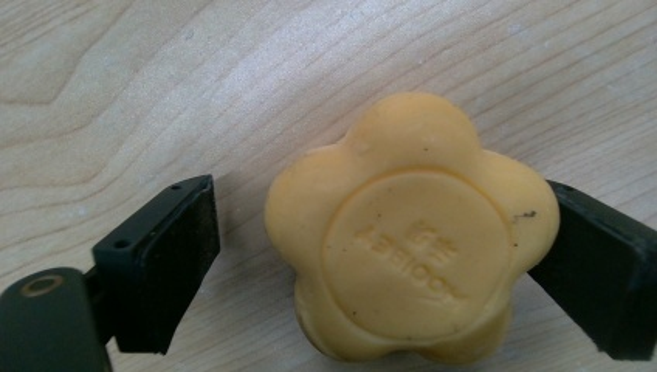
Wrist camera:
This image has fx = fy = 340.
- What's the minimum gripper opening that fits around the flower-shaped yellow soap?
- Roughly 5.3 cm.
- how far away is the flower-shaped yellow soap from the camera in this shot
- 6.2 cm or so.
